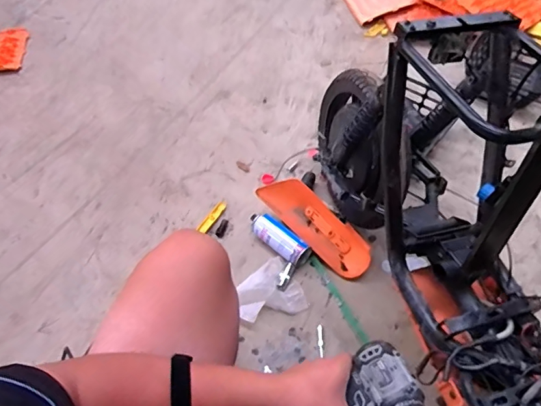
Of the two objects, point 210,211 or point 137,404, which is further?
point 210,211

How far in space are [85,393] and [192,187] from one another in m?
0.95

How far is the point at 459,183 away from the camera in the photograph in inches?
53.10

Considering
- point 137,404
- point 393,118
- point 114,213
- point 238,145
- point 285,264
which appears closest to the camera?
point 137,404

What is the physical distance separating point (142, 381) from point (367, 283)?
784 millimetres

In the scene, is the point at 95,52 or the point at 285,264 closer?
the point at 285,264

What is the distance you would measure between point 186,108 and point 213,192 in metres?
0.42

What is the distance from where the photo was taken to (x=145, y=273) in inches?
22.13

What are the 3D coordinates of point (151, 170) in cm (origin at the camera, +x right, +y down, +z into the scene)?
(-38.3, -10.3, 138.8)

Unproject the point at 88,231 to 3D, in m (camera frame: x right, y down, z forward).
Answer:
(-0.521, 0.081, 1.228)

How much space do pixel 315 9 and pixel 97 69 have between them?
1021 millimetres

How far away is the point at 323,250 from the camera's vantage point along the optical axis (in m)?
1.19

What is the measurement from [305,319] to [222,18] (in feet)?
4.70

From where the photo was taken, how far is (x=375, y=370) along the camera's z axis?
52.4cm

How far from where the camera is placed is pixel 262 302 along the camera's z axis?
1057mm

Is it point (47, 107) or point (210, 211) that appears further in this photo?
point (47, 107)

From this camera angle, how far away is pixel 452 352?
758 mm

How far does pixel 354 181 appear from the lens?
108.2cm

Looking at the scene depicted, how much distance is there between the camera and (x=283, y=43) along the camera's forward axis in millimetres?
1889

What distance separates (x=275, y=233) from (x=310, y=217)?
0.12 meters

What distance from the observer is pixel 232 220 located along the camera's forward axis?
4.152ft

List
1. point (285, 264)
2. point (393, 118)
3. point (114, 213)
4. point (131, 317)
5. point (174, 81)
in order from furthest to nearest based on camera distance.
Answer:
point (174, 81)
point (114, 213)
point (285, 264)
point (393, 118)
point (131, 317)

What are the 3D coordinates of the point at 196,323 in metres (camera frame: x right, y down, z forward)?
(-0.089, 0.143, 0.518)
